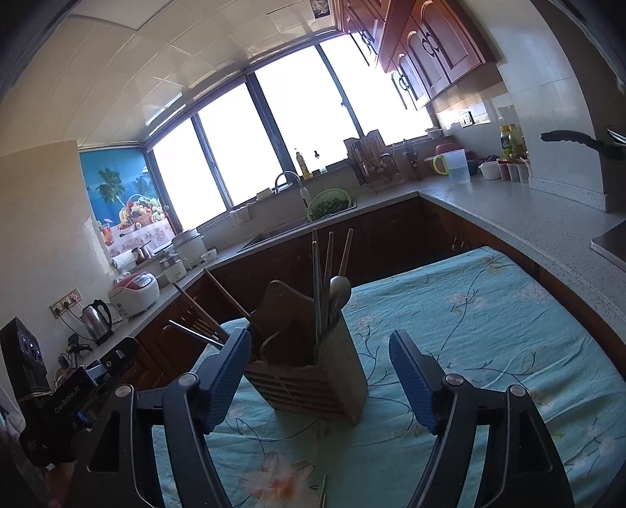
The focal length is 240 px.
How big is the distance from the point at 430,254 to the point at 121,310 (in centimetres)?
178.9

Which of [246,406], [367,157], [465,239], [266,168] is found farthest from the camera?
[266,168]

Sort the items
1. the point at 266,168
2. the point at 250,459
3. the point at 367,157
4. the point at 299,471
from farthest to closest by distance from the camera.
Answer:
1. the point at 266,168
2. the point at 367,157
3. the point at 250,459
4. the point at 299,471

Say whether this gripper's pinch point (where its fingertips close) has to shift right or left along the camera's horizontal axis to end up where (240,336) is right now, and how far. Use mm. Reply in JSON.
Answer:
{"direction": "left", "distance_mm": 38}

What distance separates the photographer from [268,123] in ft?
5.576

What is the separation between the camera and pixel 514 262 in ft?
1.254

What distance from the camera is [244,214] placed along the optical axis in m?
1.831

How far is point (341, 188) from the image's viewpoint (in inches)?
65.92

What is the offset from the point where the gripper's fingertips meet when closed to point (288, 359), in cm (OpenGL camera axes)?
(-3.3, -6.4, -12.2)

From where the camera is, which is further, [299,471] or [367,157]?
[367,157]

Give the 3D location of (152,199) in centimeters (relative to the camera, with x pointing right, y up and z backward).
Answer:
(-161.3, 67.2, -188.2)

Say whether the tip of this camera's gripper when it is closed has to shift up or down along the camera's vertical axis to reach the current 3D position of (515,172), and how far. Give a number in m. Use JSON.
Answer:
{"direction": "up", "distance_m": 0.406}

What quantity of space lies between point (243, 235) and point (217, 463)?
1832mm

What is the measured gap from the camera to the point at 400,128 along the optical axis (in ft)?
5.197

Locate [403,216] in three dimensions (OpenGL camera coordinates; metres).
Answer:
(0.448, 0.272, -1.187)

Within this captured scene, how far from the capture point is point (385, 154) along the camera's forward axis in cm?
137.6

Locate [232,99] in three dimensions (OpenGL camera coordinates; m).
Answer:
(-0.746, 1.493, -1.645)

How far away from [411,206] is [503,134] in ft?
2.097

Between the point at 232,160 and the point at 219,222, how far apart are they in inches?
22.32

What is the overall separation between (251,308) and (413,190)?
4.008ft

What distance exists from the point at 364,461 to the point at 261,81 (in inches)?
91.18

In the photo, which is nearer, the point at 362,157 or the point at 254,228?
the point at 362,157

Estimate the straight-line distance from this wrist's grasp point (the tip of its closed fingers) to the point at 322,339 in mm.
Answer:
98

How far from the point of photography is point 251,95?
161.2 cm

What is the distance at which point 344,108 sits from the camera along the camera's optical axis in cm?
159.5

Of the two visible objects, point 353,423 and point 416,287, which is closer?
point 353,423

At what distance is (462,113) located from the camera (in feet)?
3.560
